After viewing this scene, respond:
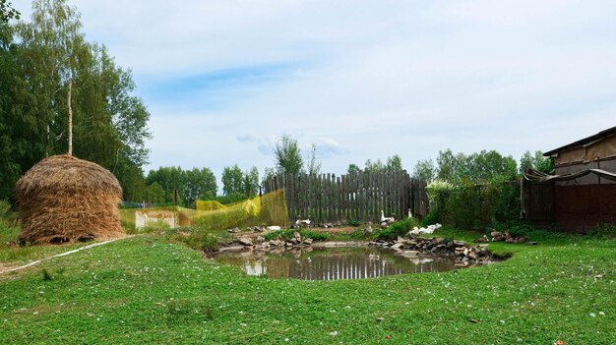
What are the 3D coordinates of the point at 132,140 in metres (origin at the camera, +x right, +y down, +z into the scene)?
(-13.80, -2.55, 41.00)

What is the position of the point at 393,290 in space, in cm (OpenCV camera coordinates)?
(129, 179, 793)

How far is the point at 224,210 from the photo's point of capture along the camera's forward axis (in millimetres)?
21312

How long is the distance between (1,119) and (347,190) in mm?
19033

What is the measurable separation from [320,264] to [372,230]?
5994 mm

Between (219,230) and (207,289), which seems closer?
(207,289)

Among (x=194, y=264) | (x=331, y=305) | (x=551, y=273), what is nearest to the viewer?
(x=331, y=305)

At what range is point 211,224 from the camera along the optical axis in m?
21.1

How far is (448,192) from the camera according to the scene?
776 inches

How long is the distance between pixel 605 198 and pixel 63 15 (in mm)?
31054

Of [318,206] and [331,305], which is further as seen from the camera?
[318,206]

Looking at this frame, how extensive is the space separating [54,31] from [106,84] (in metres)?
4.81

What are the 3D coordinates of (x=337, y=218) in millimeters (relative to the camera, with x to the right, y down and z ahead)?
(1276, 2033, 22938)

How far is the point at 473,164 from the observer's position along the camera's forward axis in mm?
52812

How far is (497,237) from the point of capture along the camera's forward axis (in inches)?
602

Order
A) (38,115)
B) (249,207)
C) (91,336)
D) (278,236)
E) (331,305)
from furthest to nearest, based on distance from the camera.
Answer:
(38,115) → (249,207) → (278,236) → (331,305) → (91,336)

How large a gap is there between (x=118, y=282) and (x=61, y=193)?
9.31 m

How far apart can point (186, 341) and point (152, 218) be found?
688 inches

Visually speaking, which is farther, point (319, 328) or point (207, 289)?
point (207, 289)

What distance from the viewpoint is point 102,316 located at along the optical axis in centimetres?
645

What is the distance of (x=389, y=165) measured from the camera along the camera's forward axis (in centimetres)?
5250

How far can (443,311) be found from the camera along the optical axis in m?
6.33

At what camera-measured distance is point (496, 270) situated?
9.30 m
